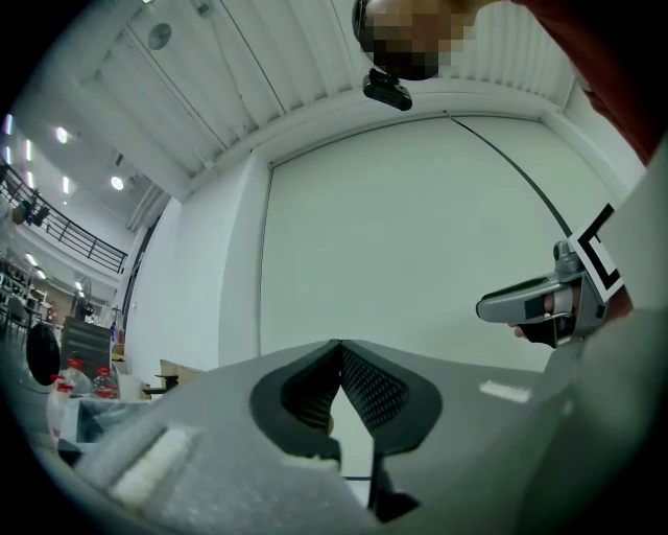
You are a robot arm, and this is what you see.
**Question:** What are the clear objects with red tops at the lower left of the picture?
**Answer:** Plastic bottles

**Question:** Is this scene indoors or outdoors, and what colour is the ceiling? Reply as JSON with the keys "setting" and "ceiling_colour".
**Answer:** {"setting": "indoors", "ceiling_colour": "white"}

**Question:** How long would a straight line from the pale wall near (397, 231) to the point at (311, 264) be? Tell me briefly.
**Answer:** A string stretched from the pale wall near (397, 231) to the point at (311, 264) would measure 41.3cm.

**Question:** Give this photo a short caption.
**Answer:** Gripper camera view of a bright indoor workspace

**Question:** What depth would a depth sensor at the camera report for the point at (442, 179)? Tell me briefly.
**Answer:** The estimated depth of the point at (442, 179) from the camera is 69.8cm.

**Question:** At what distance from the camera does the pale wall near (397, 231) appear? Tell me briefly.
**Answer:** Looking through the camera, the pale wall near (397, 231) is about 65.8cm away.

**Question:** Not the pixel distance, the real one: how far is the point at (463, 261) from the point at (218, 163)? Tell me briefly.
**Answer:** A string stretched from the point at (463, 261) to the point at (218, 163) would measure 207.4cm.

